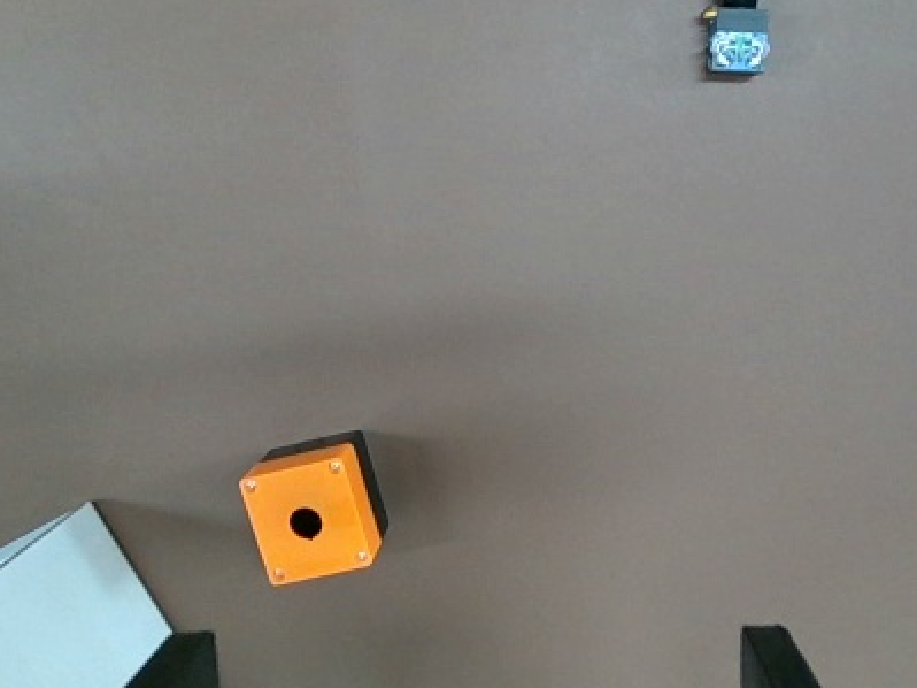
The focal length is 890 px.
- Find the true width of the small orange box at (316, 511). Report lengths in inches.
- around 3.3 inches
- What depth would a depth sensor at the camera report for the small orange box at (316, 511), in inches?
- around 23.3 inches
